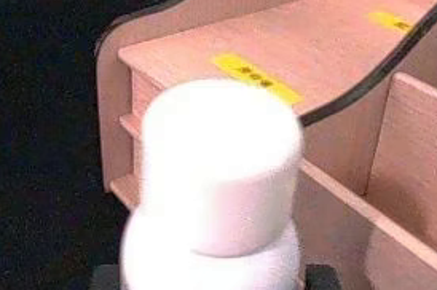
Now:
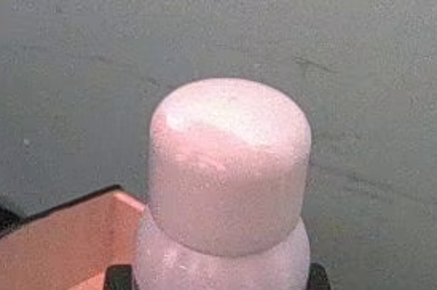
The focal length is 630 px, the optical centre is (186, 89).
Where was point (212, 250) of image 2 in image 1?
moved
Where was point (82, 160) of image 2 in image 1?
out of view
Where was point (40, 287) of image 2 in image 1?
out of view
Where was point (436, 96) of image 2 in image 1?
out of view
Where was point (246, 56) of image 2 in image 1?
out of view
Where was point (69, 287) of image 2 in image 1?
out of view
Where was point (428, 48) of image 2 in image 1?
out of view
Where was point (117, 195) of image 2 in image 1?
out of view
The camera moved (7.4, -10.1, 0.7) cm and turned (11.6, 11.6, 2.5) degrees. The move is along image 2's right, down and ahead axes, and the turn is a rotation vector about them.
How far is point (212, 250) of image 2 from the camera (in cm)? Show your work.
In image 1: it moved, so can't triangulate
Depth by eye ~ 12.5 cm
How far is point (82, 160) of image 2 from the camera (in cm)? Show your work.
In image 1: out of view, so can't triangulate
Depth by eye ~ 52.9 cm
